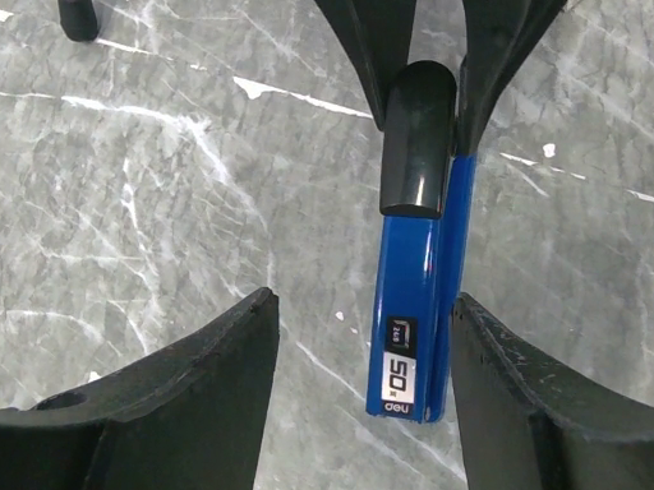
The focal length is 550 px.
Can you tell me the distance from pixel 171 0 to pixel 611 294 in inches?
11.73

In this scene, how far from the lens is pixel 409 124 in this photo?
21.6 centimetres

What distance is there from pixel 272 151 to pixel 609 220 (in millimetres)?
173

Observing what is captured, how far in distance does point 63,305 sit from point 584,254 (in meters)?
0.274

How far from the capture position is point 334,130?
0.954ft

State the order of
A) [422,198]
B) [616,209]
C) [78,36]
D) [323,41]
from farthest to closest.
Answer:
[78,36] > [323,41] > [616,209] > [422,198]

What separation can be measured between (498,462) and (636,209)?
19.5 centimetres

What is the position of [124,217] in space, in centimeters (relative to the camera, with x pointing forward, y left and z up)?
(31.8, 11.1, 1.5)

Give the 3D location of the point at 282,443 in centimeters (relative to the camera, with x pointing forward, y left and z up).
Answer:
(26.5, 2.0, -9.4)

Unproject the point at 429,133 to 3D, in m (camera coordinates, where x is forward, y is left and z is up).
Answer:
(0.215, -0.041, 0.044)

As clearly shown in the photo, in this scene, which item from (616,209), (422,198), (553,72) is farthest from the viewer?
(553,72)

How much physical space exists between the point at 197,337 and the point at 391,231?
4.92 inches

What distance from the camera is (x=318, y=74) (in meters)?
0.301

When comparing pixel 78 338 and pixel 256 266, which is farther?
pixel 78 338

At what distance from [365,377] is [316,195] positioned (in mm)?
94

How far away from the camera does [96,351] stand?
1.004 feet

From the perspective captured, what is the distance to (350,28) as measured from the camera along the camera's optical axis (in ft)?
0.650

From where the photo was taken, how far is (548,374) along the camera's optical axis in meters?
0.087

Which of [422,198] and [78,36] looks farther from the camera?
[78,36]

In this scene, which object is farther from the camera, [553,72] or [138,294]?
[138,294]

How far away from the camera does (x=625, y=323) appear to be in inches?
9.00

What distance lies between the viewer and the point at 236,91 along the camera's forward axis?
12.37 inches

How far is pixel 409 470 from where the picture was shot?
0.245 metres
